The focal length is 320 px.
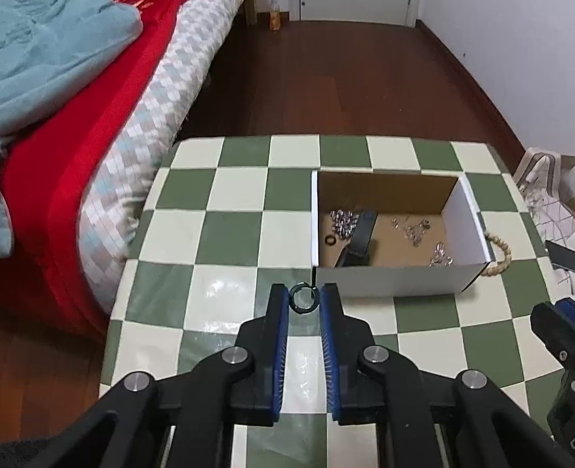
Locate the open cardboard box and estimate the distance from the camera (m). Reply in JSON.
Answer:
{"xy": [396, 280], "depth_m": 0.303}

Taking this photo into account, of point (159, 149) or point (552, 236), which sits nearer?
point (159, 149)

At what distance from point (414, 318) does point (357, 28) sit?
2164 mm

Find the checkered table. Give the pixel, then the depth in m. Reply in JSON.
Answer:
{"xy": [221, 240], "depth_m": 0.389}

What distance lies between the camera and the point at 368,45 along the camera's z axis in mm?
1663

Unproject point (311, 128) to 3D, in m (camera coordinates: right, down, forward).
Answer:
(0.091, -0.409, 1.194)

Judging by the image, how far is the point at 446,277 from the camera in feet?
0.980

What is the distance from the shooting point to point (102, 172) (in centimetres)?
42.8

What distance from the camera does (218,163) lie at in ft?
1.528

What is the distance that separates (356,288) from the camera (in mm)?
320

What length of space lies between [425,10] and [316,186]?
86.61 inches

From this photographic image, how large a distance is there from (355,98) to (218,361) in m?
1.426

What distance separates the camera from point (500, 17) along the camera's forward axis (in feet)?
3.104

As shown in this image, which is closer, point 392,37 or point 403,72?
point 403,72

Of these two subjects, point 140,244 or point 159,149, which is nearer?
point 140,244

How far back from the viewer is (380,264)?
363 millimetres

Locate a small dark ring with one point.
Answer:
(302, 296)

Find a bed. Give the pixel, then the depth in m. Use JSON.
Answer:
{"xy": [37, 104], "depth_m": 0.446}

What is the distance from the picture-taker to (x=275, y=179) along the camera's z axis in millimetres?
444

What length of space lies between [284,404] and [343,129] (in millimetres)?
1095

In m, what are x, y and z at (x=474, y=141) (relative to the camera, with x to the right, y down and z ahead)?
(0.794, -0.380, 1.153)
